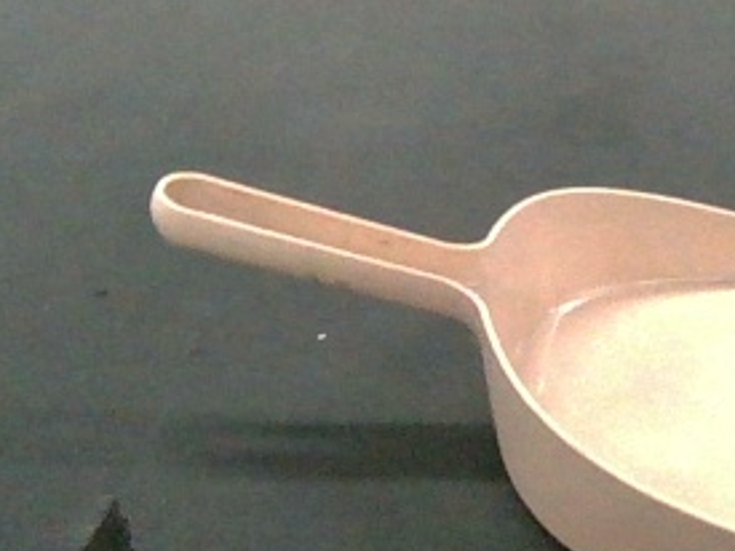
For this image, determine the depth of point <332, 164>. Give it in m.
0.659 m
How far is point <142, 73> away from point <314, 546> (m)?
0.497 m
What's the camera's distance to point <554, 201> (m)?
0.479 m
Give me the depth of point <287, 263>. Give it in m.
0.389 m
For this image, determine the depth of point <714, 119>. Give it in m.
0.713 m
In this picture, how far from the camera is point <314, 546> (m)?
0.382 m
Depth reading at point <142, 73> (m)?
0.793 m
What's the camera depth reading for point <84, 359> (m)?
0.484 m
